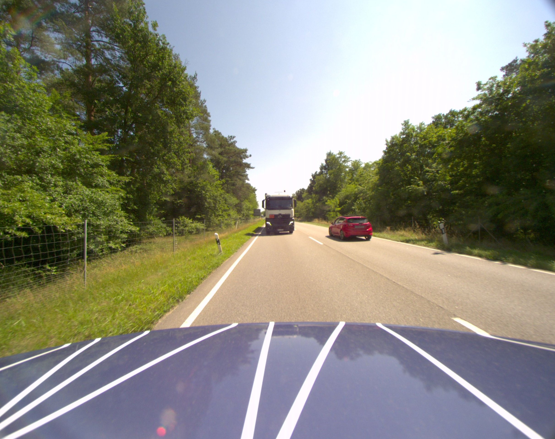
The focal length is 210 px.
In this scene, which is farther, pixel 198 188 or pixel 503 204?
pixel 198 188

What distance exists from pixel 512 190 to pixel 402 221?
12.2 meters

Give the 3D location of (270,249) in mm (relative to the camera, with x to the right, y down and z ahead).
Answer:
(-363, 1520, 10622)

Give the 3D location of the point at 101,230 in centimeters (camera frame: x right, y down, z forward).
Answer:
(-704, 45, 812)

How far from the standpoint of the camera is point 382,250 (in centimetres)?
939

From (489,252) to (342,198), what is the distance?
39487 millimetres

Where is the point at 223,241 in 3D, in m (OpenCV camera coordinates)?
(-3.52, 1.43, 13.35)

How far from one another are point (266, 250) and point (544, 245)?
12.4 metres

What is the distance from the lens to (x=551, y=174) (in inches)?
403

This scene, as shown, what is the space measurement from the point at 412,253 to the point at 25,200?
1316 cm

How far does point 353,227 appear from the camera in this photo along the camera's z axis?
1080 cm

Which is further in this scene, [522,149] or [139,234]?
[139,234]

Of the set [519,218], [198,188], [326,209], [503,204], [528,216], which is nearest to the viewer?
[528,216]

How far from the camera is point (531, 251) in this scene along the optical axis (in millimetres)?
7656

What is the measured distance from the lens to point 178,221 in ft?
84.1

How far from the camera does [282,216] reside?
18671 mm

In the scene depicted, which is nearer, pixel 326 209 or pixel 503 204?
pixel 503 204

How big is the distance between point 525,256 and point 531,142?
583cm

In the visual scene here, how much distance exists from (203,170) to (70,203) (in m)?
20.5

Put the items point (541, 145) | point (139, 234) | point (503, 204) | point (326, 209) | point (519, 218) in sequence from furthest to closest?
1. point (326, 209)
2. point (139, 234)
3. point (503, 204)
4. point (519, 218)
5. point (541, 145)

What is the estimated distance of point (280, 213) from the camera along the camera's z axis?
18674mm

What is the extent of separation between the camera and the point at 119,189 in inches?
473

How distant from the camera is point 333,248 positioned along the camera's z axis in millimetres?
10290
